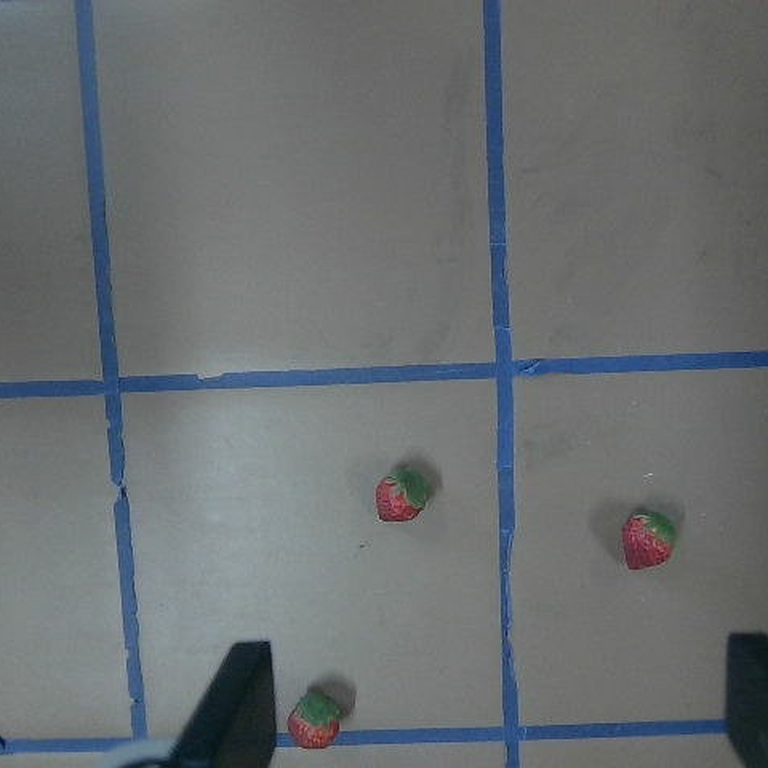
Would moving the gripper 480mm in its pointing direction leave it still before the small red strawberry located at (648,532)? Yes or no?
no
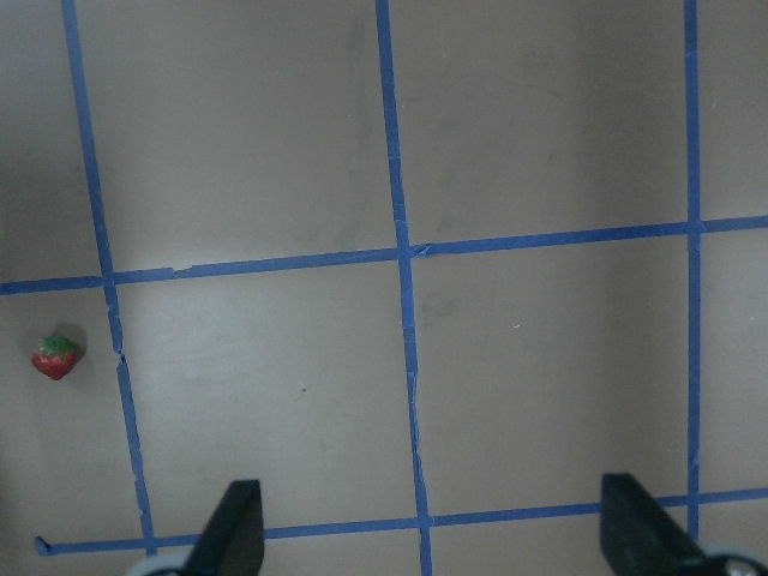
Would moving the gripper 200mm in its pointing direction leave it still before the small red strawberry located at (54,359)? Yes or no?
yes
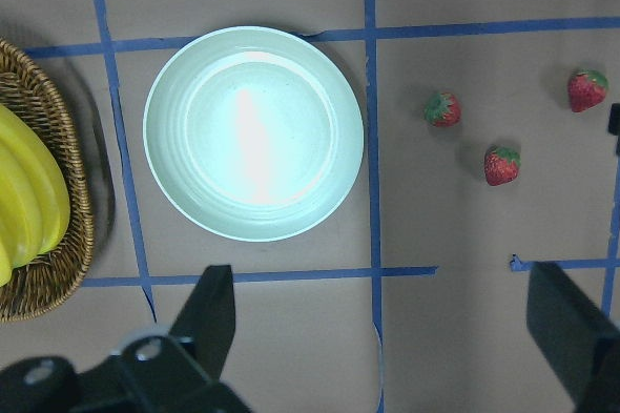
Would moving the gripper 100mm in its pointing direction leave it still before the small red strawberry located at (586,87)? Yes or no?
yes
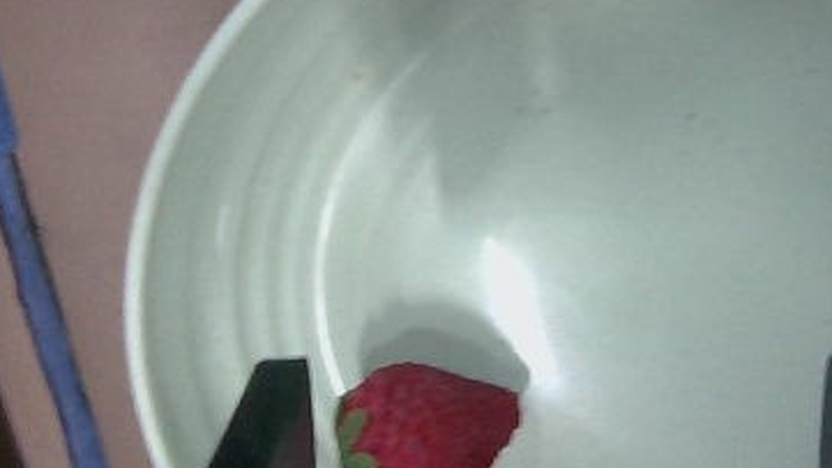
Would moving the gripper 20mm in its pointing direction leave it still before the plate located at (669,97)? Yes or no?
yes
